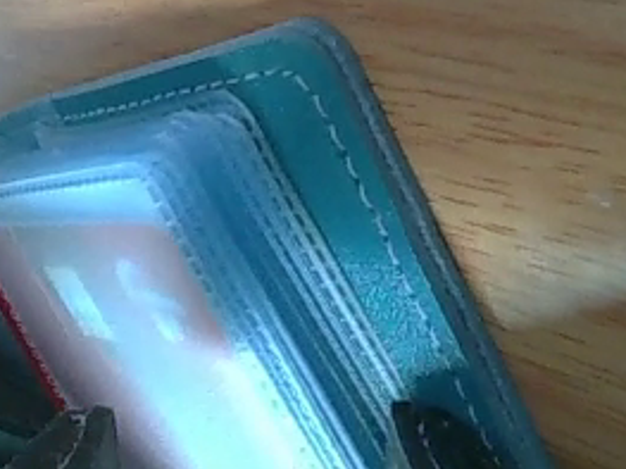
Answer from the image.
* **dist the surface at <139, 377> to the surface at <282, 465>:** 24 mm
* **the surface at <139, 377> compared to the surface at <291, 191>, nearer:** the surface at <291, 191>
* **front-most of the surface at <508, 1>, the surface at <360, 401>:** the surface at <508, 1>
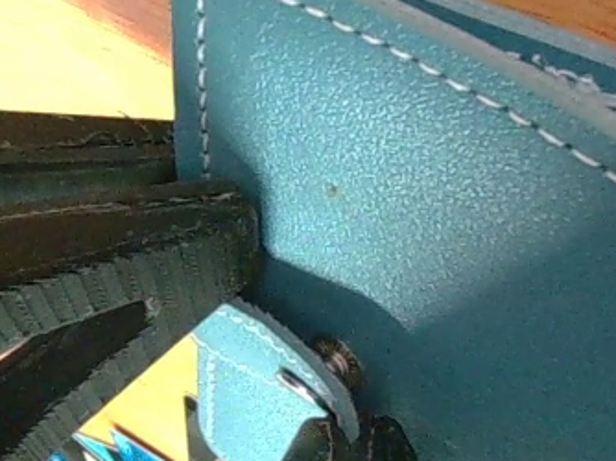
* **dist the surface at <355, 91> to the surface at <353, 367>:** 39 mm
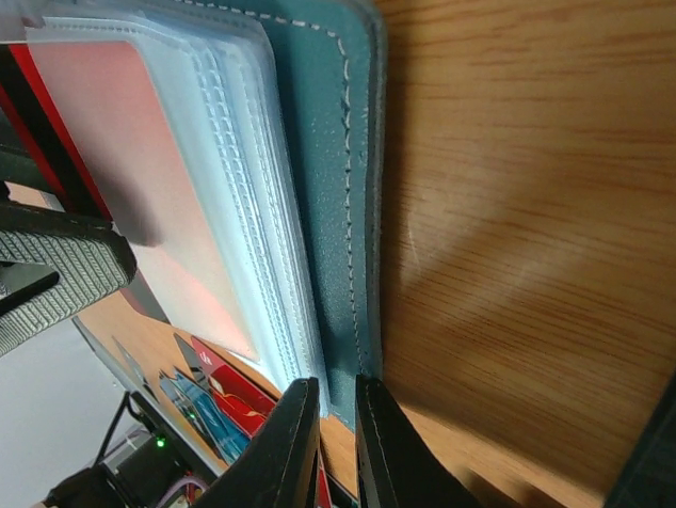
* **dist the surface at <125, 478> to the surface at <399, 318>:** 522 mm
